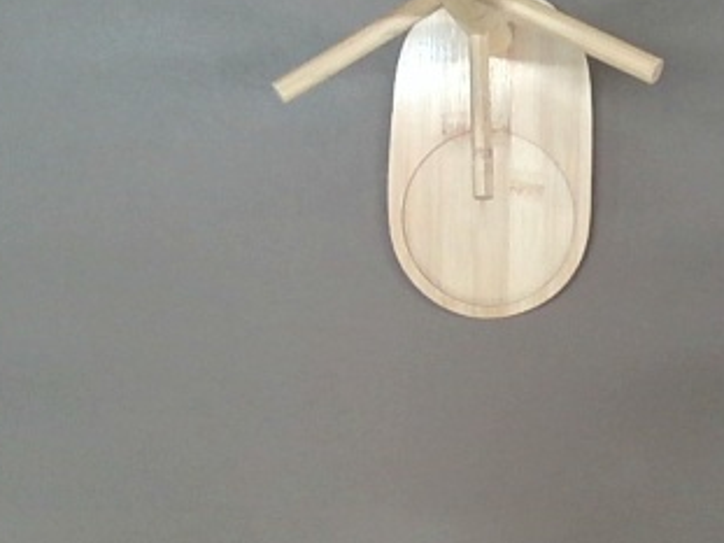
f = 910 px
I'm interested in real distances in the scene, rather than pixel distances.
Input: Say how far the point at (706, 145) is from the point at (534, 166).
Output: 117 millimetres
Input: Depth of the point at (362, 420) from the viewer?
Output: 662 millimetres
Input: Measure how far the point at (652, 516) and the point at (1, 287) are from each other.
Output: 504 millimetres
Input: For this image, determine the depth of the point at (652, 516).
Output: 630 millimetres
